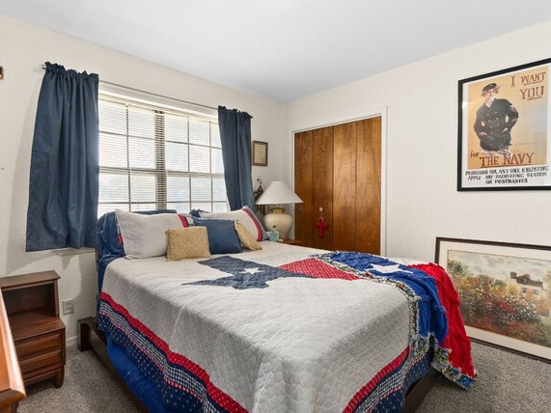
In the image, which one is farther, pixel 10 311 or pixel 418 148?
pixel 418 148

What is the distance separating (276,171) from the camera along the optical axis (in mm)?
4305

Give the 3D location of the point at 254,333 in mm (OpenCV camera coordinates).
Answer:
(-76, 454, 1097)

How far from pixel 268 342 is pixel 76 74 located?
2.65m

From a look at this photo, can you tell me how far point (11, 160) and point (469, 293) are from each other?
12.7 ft

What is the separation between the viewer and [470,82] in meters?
2.68

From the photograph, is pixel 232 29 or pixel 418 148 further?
pixel 418 148

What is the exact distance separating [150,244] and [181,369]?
50.5 inches

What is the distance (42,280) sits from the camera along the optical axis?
6.75ft

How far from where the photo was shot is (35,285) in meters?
2.04

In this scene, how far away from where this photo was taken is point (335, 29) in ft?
8.00

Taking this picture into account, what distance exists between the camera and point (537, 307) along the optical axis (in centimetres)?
237

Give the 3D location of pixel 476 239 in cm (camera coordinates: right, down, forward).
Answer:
(176, 29, 269)

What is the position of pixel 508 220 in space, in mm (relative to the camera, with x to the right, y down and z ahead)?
(1921, 115, 2526)

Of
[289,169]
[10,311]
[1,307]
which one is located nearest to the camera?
[1,307]

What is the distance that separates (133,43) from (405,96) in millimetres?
2609

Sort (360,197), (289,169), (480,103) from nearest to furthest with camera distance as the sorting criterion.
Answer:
(480,103) → (360,197) → (289,169)

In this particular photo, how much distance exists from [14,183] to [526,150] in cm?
395

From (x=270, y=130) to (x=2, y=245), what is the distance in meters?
3.03

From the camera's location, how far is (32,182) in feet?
7.58

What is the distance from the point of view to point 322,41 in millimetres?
2638

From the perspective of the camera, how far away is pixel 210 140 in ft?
11.8

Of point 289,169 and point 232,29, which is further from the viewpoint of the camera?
point 289,169
